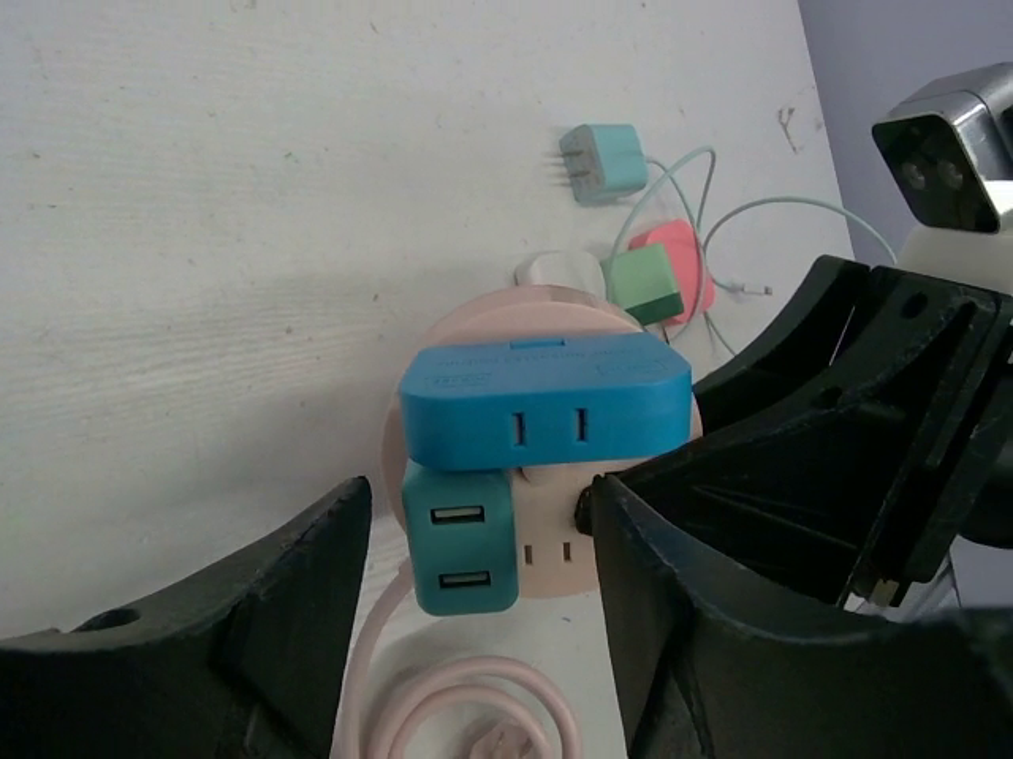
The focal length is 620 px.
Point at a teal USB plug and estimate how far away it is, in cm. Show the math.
Location: (459, 513)
Opposite edges: (409, 541), (513, 531)
Size in pixels = √((513 − 409)² + (541 − 531)²) = 104 px
Actual size ≈ 2.5 cm
Distance from the camera = focal length × actual size ÷ size in pixels = 620 × 2.5 ÷ 104 = 14.9 cm
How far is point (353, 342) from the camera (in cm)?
27.1
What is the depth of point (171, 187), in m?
0.233
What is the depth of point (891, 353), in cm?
16.2
